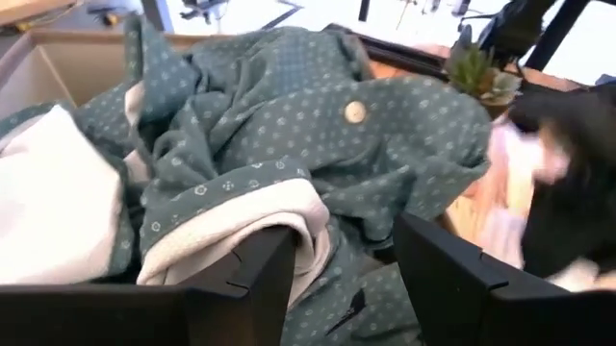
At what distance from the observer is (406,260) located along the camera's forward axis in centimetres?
9.2

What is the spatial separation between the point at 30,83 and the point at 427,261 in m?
0.303

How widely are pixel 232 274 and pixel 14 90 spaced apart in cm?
26.2

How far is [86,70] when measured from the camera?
0.881 ft

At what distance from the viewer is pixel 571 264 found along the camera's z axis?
190mm

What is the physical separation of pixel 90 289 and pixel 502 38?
66.8 centimetres

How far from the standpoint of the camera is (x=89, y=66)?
267 millimetres

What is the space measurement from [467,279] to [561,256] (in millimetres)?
185

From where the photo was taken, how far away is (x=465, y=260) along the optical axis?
6.8 cm

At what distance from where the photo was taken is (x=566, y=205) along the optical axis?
19.6 centimetres

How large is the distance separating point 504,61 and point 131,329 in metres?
0.690

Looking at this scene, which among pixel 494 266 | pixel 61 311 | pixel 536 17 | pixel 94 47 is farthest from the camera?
pixel 536 17

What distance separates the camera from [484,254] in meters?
0.072

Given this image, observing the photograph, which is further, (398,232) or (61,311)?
(398,232)

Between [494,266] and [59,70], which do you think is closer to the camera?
[494,266]

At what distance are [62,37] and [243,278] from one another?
29.3 centimetres

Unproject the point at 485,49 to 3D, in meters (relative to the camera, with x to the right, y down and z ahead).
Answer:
(0.322, -0.234, 0.569)

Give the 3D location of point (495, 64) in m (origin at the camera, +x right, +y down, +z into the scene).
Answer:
(0.348, -0.211, 0.583)

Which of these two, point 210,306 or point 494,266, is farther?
point 494,266

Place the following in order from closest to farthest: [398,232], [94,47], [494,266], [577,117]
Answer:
1. [494,266]
2. [398,232]
3. [577,117]
4. [94,47]

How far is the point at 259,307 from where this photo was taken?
0.212 feet

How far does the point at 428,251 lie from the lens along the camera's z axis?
0.256 feet

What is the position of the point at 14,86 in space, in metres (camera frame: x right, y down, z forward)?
(-0.211, -0.064, 0.220)
